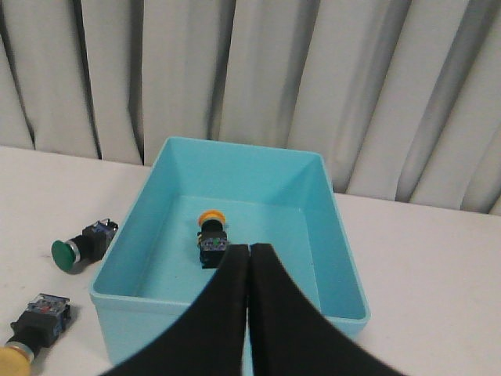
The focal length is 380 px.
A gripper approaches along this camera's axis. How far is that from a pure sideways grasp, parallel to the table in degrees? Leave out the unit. 32
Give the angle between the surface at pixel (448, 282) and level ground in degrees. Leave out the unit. 0
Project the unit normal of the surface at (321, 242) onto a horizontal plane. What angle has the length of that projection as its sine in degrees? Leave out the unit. 87
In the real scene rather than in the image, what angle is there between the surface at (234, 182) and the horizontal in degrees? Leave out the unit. 89
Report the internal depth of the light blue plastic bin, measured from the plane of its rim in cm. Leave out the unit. 9.7
